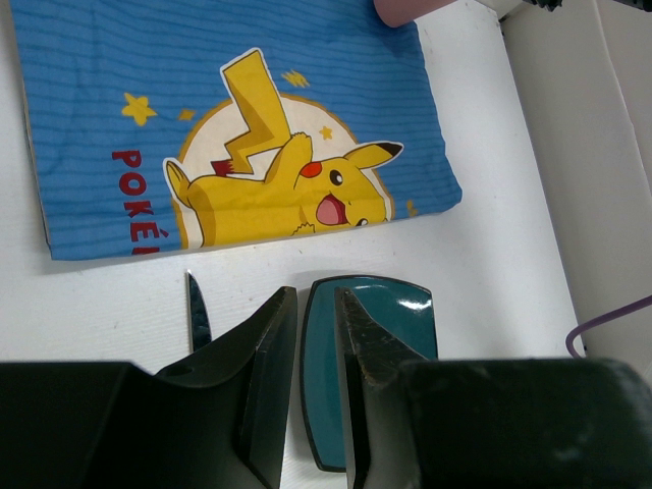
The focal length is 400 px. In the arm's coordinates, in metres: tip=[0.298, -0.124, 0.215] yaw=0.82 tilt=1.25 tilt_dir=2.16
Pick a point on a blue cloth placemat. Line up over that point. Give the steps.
Blue cloth placemat: at (196, 122)
Where the gripper would land: (169, 333)
Offset right in the image ≈ 0.001 m
Offset up in the image ≈ 0.185 m
Image right, in the arm's axes = (cos(yaw), sin(yaw)) = (cos(0.82), sin(0.82)) = (0.682, 0.731)
Image up, in the arm's axes = (-sin(yaw), cos(yaw)) = (-0.731, 0.682)
Move = offset right × image right + offset up × image up = 0.001 × (0.682, 0.731) + 0.185 × (-0.731, 0.682) = (-0.135, 0.127) m
New position = tip + move = (0.298, -0.124) + (-0.135, 0.127) = (0.163, 0.003) m
Length of the move = √((-0.135)² + 0.127²) = 0.185 m
Lined up before the move (within 0.02 m)? 0.185 ≥ 0.02, so no
